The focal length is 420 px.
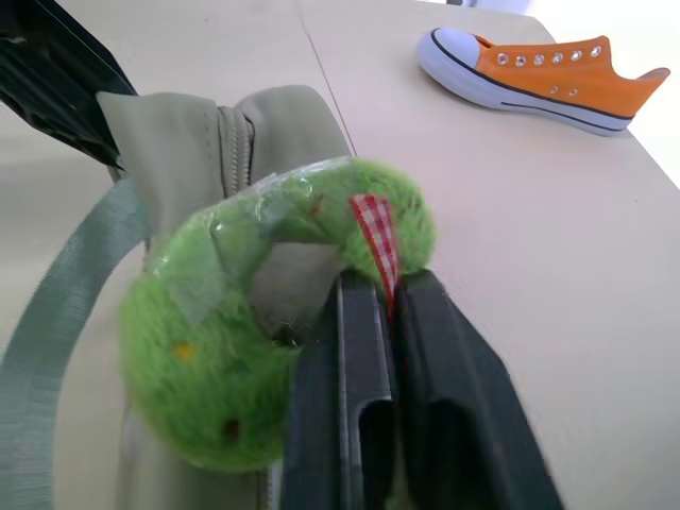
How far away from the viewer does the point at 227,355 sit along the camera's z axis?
0.076 meters

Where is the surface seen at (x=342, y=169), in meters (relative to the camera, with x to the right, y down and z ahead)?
(0.002, -0.018, 0.088)

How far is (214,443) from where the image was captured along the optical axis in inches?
2.87

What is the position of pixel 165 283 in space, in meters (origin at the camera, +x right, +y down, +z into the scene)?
(-0.031, 0.005, 0.078)

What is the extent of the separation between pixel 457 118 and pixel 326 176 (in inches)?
16.02

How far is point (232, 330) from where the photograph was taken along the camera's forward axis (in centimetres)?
7.9

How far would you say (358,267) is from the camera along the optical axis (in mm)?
85

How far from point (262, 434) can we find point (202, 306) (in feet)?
0.084

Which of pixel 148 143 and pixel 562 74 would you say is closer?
pixel 148 143

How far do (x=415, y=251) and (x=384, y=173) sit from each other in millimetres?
18

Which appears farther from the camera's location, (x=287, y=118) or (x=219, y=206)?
(x=287, y=118)

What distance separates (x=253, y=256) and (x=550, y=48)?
0.469 m

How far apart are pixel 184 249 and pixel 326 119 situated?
0.312ft

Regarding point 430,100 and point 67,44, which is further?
point 430,100

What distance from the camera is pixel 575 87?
18.05 inches

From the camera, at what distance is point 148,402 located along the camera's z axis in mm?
72

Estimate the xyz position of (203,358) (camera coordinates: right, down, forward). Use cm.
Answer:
(-2.3, 1.9, 7.5)

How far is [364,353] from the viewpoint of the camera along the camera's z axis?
0.064 meters

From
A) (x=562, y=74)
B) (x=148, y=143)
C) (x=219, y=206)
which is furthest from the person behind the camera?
(x=562, y=74)

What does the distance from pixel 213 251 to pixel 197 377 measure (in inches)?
0.94

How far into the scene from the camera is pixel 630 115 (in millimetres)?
479

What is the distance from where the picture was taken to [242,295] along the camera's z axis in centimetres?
8.3

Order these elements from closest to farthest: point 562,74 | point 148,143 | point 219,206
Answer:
1. point 219,206
2. point 148,143
3. point 562,74
